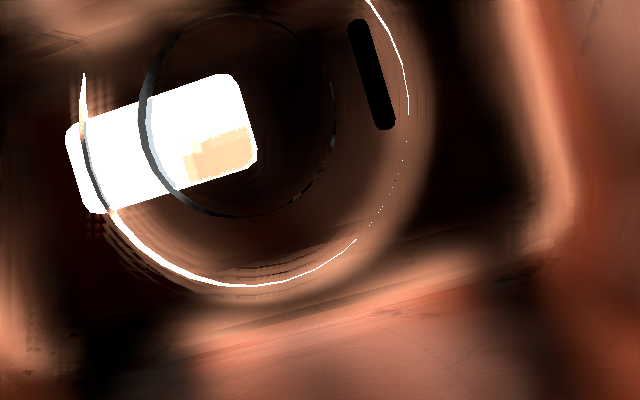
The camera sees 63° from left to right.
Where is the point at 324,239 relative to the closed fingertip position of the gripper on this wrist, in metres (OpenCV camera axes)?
(-0.010, 0.000, -0.096)

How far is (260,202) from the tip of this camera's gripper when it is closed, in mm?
97

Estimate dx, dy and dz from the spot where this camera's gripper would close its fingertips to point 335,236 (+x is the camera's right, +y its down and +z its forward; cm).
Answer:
(-0.9, -0.1, -9.6)

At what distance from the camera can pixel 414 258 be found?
0.06 meters

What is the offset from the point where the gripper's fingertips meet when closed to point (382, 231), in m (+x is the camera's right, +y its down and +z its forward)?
(-0.004, -0.002, -0.097)

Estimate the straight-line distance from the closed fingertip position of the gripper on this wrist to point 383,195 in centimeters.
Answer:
9.7

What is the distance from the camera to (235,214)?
6.4 cm

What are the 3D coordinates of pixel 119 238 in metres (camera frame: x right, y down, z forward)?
(-0.026, 0.005, 0.067)

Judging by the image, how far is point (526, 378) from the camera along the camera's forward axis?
0.03 metres

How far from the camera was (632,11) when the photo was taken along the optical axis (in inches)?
1.32

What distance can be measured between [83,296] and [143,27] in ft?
0.12

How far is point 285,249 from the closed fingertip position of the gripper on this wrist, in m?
0.10

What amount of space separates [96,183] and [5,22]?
21 mm

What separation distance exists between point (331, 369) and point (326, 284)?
0.068 feet
